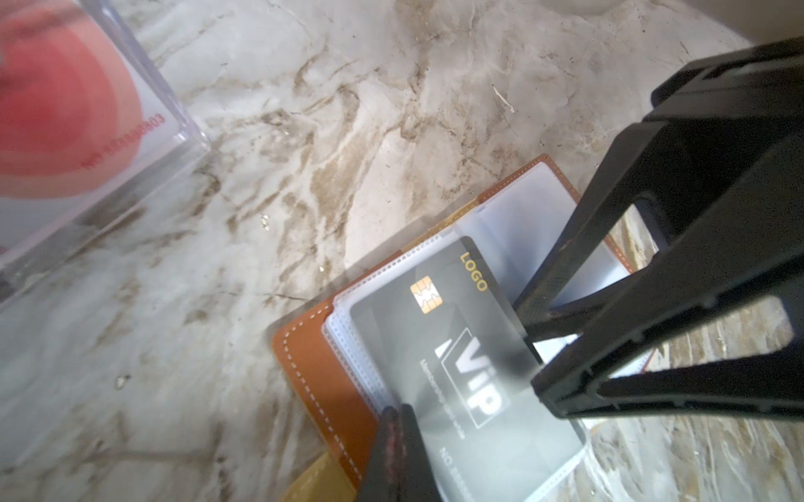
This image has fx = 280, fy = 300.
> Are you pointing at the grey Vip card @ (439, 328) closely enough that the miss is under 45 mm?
yes
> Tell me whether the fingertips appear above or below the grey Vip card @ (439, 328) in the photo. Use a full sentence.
The fingertips appear below the grey Vip card @ (439, 328) in the photo.
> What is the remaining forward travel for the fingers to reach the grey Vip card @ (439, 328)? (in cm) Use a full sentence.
Along the gripper's pointing direction, the grey Vip card @ (439, 328) lies ahead of the fingertips by 2.2 cm.
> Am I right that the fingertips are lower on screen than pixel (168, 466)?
No.
